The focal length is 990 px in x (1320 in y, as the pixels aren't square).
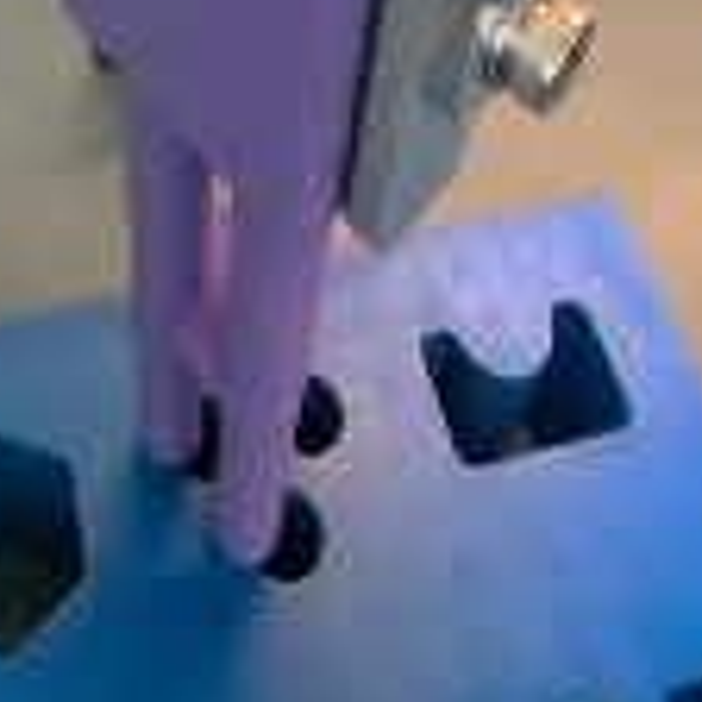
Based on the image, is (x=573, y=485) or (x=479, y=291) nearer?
(x=573, y=485)

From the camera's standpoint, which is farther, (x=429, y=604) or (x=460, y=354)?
(x=460, y=354)

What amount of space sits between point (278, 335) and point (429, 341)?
0.10 meters

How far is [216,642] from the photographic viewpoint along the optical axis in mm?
225

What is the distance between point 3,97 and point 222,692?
20.4 cm

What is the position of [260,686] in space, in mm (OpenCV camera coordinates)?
(-21, 55, 223)

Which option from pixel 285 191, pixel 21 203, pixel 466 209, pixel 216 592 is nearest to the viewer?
pixel 285 191

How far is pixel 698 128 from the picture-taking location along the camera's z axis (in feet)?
1.33

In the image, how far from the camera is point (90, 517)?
0.23 meters

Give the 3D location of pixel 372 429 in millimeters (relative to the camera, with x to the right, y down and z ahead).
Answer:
(5, 15, 257)

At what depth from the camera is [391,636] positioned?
23.5 cm

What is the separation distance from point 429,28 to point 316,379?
151mm

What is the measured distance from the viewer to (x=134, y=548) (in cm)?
23.0

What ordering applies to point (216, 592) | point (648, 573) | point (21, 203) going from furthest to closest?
point (21, 203) > point (648, 573) > point (216, 592)

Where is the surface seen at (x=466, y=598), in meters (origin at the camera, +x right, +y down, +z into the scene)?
(0.026, 0.043, 0.243)

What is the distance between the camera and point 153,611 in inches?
8.83

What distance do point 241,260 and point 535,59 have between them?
0.07 m

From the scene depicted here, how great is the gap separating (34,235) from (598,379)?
0.18 m

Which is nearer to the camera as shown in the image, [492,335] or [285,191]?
[285,191]

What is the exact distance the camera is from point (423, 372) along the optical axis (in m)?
0.27

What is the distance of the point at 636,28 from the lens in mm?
425

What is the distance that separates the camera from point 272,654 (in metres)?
0.23

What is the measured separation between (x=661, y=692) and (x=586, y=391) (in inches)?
2.79
